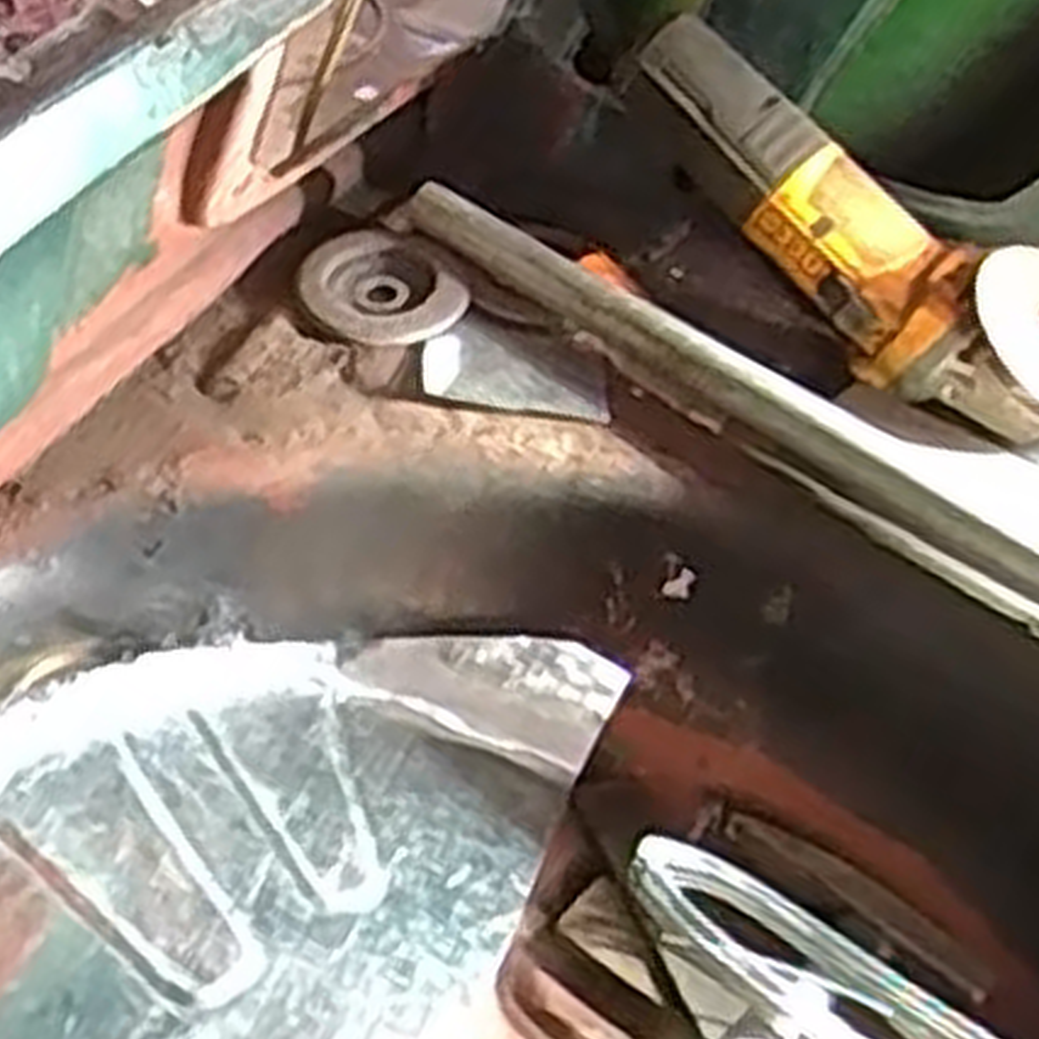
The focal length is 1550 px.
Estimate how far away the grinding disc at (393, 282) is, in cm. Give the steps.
Edges: (293, 290), (470, 290)
True size ~ 8.9 cm
Size in pixels = 470 - 293 = 177 px
Depth = focal length * true size / size in pixels = 1550 * 8.9 / 177 = 77.9 cm
